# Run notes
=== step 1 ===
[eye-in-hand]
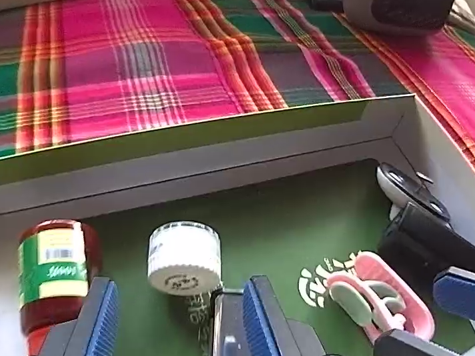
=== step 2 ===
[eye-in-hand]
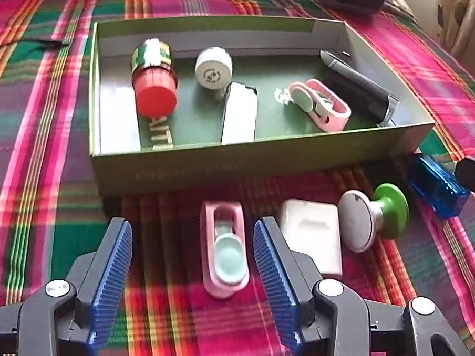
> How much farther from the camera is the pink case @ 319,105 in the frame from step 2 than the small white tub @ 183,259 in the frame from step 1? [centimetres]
8 cm.
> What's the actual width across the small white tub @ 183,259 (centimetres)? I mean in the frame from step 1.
3 cm.
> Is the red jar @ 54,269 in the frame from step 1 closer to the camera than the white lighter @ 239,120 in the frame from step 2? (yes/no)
Yes.
